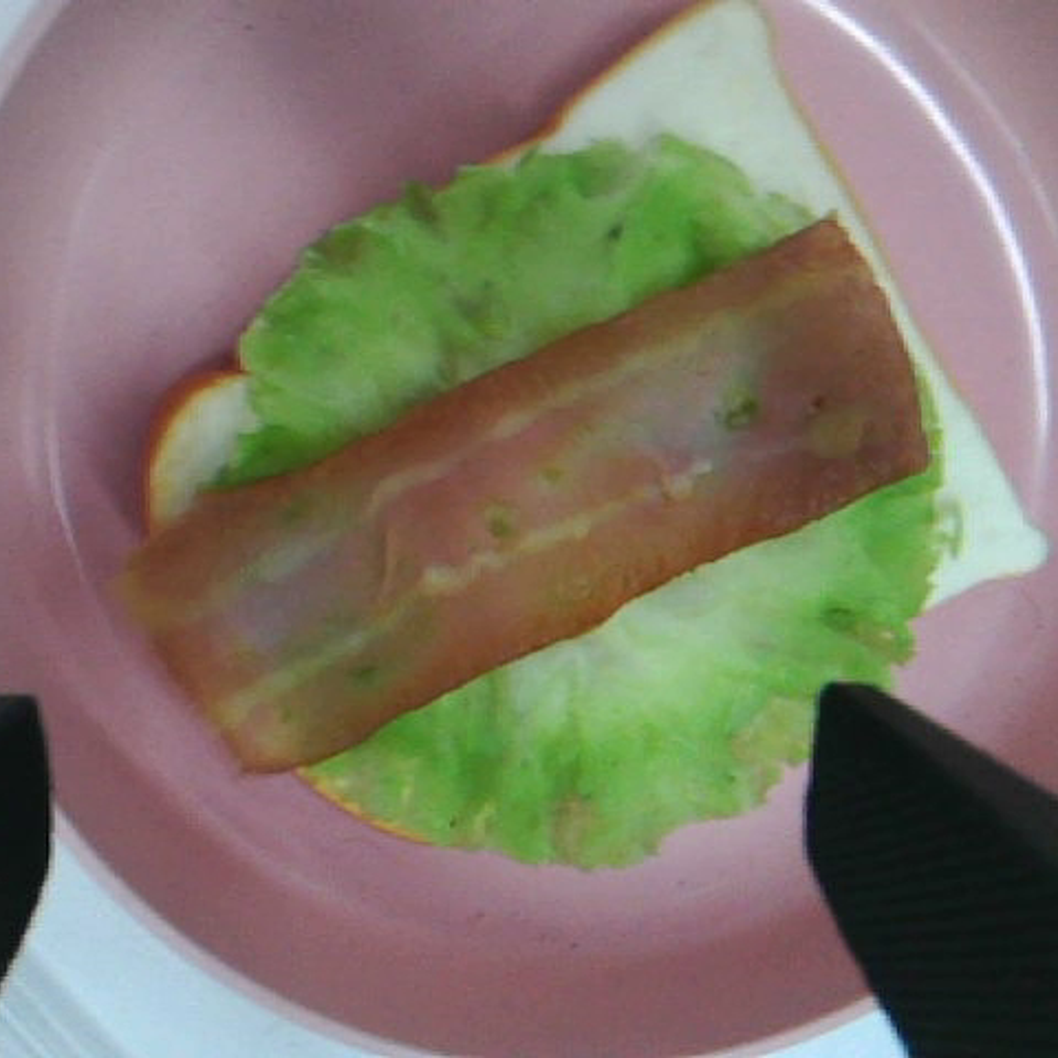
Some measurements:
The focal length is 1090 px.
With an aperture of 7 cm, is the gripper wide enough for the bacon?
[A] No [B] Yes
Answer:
[B]
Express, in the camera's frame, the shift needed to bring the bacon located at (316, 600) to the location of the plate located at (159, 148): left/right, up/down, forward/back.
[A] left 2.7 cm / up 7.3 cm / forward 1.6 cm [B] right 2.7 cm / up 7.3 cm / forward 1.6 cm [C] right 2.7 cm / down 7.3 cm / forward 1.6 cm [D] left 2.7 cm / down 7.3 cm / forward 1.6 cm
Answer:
[A]
